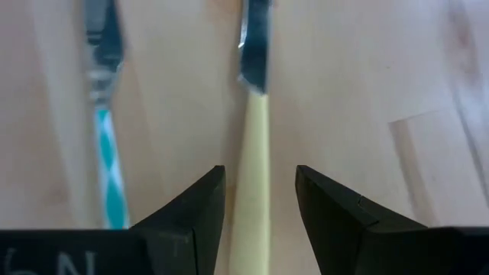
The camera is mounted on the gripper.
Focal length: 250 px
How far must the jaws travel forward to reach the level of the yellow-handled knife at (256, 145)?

2.5 cm

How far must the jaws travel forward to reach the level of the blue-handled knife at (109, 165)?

1.6 cm

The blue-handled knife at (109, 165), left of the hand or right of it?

left

